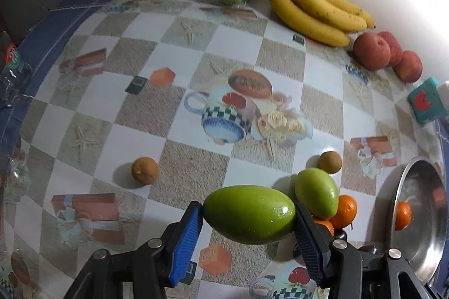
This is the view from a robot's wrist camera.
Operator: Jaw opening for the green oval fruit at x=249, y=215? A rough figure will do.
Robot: 3 cm
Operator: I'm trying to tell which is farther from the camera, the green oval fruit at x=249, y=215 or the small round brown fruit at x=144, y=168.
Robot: the small round brown fruit
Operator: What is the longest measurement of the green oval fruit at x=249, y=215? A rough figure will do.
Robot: 5 cm
